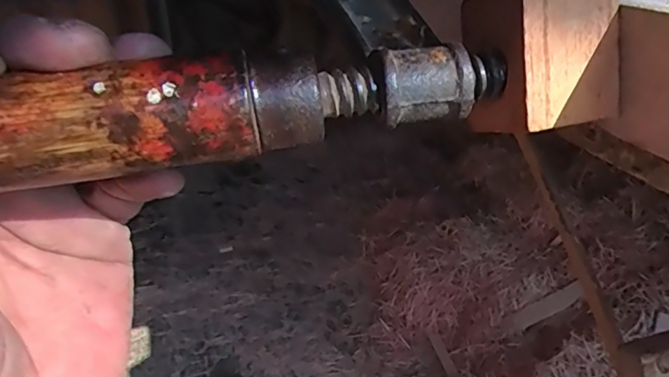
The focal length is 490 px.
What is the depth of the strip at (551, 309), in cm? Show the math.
Opposite edges: (510, 326), (582, 288)
Real size ≈ 16.9 cm
Size in the image = sqrt((582 - 510)^2 + (326 - 288)^2) = 81 px
Depth = focal length * real size / size in the image = 490 * 16.9 / 81 = 102.2 cm
